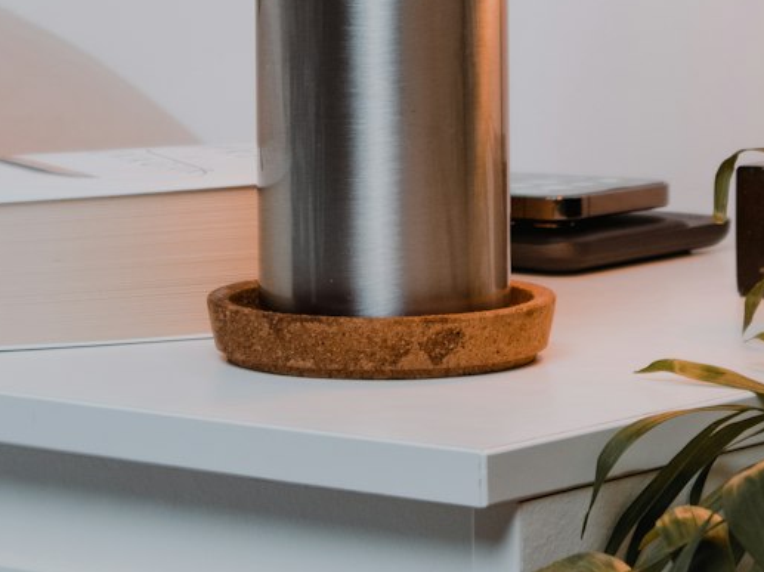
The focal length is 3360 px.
1. How long is the cork coaster at its longest point in centimeters?
The true length of the cork coaster, not its pixel size, is 9.1 cm.
2. what is distance of the cork coaster to the camera
Use centimeters.
In this image, the depth of the cork coaster is roughly 92.7 cm.
3. Checking: how far is the smartphone at column 611, row 240 from my camera right now in centimeters?
The smartphone at column 611, row 240 has a depth from the camera of 115.9 cm.
